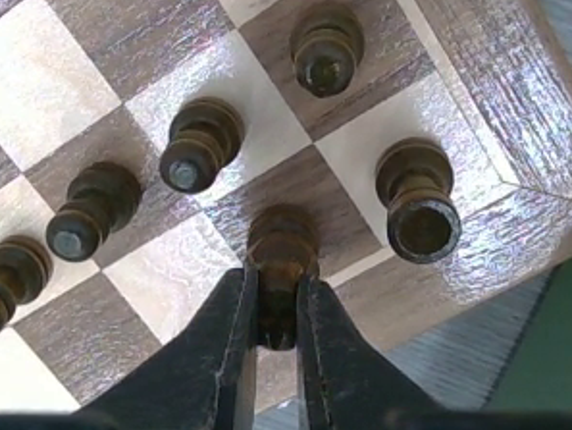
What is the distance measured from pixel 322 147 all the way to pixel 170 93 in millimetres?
35

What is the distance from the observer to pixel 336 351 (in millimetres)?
102

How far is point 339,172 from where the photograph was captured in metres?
0.168

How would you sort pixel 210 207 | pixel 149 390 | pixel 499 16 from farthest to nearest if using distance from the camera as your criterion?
pixel 210 207 → pixel 499 16 → pixel 149 390

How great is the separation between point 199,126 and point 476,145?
0.196 feet

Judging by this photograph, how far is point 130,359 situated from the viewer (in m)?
0.193

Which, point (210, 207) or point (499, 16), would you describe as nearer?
point (499, 16)

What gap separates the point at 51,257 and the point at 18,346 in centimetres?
2.9

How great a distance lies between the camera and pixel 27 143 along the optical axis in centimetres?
17.1

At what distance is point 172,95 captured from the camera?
163 mm

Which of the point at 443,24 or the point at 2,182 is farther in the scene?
the point at 2,182

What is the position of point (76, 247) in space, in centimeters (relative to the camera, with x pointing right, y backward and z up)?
(-4.2, -15.0, -0.6)

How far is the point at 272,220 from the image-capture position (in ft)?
0.554

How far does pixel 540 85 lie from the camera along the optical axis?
0.513 ft

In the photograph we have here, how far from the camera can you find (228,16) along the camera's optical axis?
15.6 centimetres

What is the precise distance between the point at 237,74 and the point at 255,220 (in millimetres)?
34

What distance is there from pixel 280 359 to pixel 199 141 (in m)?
0.070

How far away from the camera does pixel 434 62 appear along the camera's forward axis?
0.156 meters

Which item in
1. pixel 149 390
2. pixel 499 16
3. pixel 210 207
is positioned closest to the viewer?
pixel 149 390

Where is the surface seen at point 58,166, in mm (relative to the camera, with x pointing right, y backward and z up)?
(-52, -172, 11)

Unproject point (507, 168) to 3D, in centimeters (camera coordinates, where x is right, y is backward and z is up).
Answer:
(4.8, -16.4, 1.0)

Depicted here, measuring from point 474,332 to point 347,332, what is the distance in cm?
10.8
